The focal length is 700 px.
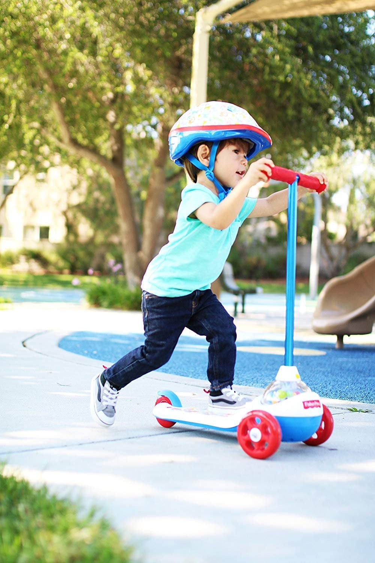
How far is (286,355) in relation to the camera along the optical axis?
10.2 feet

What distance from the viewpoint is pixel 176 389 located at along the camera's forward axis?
470 cm

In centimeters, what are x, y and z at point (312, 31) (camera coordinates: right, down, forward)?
(195, -391, 1088)

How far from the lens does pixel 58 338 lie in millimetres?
7684

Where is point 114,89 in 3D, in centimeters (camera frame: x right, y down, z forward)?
(-125, -331, 1202)

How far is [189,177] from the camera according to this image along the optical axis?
3.56 m

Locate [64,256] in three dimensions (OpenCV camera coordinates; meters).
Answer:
(-5.87, -1.19, 33.12)

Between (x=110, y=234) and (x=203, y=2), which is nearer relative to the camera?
(x=203, y=2)

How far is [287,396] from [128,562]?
141 centimetres

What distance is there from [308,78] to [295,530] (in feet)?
31.6

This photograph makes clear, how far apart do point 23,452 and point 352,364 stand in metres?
4.28

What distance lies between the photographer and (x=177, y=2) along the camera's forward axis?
11.0 m

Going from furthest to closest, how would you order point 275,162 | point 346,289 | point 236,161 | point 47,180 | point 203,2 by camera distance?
1. point 47,180
2. point 275,162
3. point 203,2
4. point 346,289
5. point 236,161

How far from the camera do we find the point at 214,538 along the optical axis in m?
2.02

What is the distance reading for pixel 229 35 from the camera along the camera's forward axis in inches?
446

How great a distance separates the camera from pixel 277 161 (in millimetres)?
13852

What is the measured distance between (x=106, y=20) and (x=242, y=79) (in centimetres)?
263

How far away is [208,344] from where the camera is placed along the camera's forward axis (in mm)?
8016

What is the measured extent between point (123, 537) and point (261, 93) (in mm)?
10898

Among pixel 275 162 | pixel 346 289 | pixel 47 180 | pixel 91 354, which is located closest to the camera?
pixel 91 354

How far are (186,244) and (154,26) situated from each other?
847cm

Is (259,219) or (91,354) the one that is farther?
(259,219)

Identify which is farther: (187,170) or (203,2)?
(203,2)
